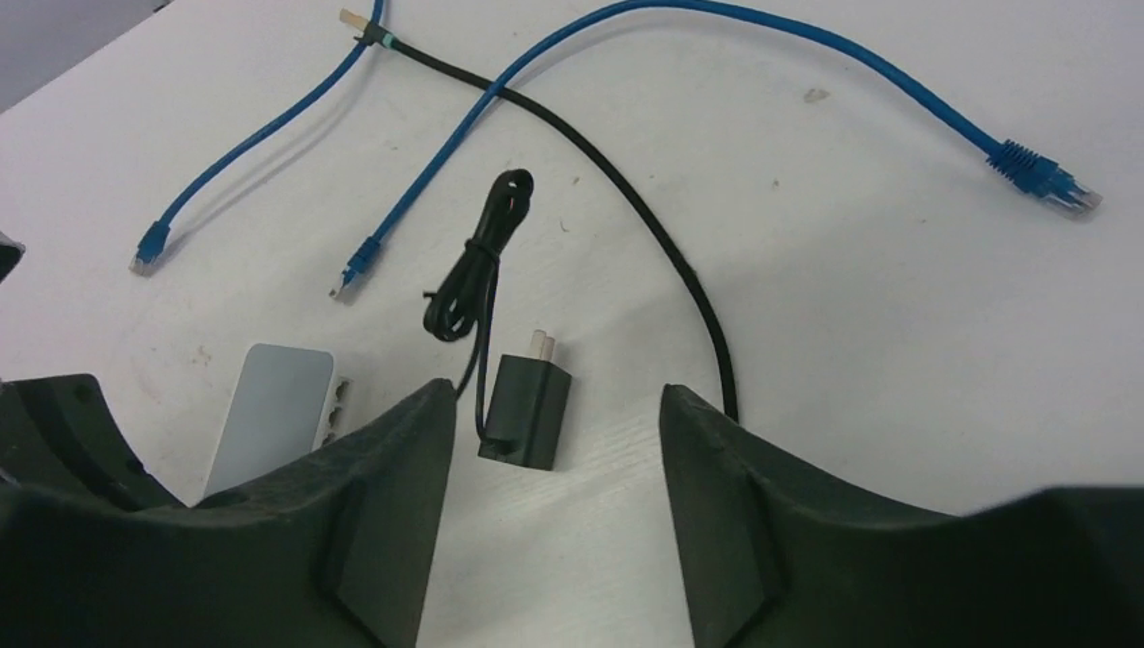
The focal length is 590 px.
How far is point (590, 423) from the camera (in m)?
0.286
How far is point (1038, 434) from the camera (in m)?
0.228
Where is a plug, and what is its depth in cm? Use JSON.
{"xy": [530, 390], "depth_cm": 27.6}
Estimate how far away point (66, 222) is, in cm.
46.7
